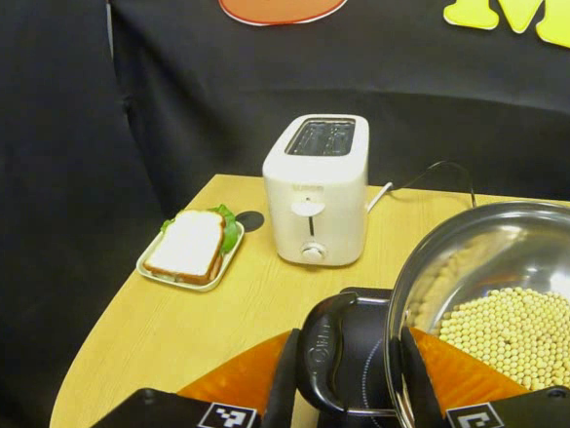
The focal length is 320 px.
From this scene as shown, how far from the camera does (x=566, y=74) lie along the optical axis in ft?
1.202

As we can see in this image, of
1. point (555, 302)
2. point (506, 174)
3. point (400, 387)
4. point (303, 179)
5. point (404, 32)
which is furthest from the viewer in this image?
point (506, 174)

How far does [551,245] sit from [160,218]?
801 millimetres

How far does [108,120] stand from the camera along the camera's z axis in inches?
22.75

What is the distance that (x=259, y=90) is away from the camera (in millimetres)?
562

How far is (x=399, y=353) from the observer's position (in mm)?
122

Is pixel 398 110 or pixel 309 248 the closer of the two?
pixel 309 248

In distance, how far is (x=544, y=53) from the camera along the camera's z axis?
0.363 metres

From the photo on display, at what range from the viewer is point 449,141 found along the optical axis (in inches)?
20.98

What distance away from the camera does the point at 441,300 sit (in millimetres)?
195

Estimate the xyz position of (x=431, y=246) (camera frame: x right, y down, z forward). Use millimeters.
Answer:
(95, 25, 188)

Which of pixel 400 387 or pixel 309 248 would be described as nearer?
pixel 400 387

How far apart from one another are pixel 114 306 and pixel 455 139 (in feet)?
2.163

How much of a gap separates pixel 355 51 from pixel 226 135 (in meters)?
0.321

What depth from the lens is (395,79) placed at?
0.494m

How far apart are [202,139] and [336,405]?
0.644 m

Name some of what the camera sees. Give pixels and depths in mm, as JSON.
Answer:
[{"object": "bean-filled steel pot", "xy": [568, 273], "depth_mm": 179}]

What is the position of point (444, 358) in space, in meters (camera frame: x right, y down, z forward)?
(0.061, 0.069, 0.103)
